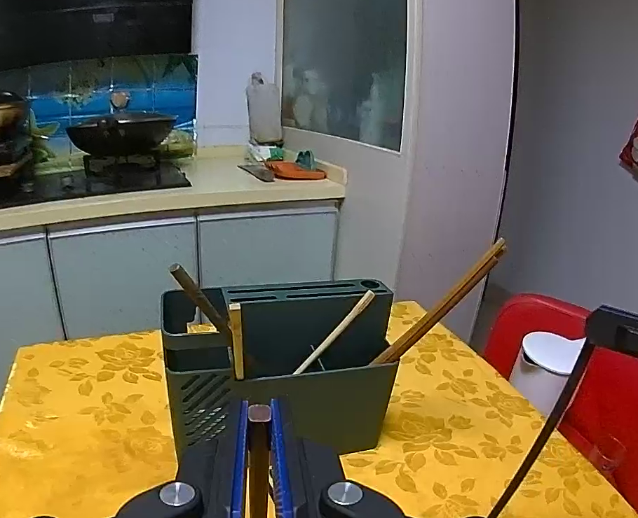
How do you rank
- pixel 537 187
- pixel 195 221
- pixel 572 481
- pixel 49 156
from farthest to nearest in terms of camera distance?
pixel 537 187 → pixel 49 156 → pixel 195 221 → pixel 572 481

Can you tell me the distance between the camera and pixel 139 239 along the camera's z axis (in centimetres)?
95.8

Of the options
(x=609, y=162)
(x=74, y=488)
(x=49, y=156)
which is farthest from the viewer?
(x=609, y=162)

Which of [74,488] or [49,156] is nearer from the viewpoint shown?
[74,488]

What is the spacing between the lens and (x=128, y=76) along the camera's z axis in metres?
1.281

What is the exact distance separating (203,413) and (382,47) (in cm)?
88.7

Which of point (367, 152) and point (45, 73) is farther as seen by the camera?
point (45, 73)

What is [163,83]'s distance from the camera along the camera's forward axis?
134.5 cm

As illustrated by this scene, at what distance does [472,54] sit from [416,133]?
25.1 centimetres

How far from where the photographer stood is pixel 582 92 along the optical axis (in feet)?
5.592

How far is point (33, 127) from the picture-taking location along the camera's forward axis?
118.4cm

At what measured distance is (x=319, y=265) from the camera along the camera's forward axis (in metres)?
1.205

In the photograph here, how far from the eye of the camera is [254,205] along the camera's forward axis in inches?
41.97

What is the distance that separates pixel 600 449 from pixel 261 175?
102.0cm

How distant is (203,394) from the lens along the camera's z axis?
1.087 feet

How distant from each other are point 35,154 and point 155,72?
502 millimetres

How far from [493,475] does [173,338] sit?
35.6cm

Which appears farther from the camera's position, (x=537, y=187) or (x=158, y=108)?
(x=537, y=187)

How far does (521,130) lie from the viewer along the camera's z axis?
6.887ft

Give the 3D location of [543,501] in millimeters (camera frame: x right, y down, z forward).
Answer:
(247, 240, 355)

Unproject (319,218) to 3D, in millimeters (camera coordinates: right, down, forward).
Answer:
(2, -109, 1151)

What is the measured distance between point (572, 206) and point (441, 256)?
4.408ft

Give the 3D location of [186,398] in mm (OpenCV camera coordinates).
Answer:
(-108, 115, 331)
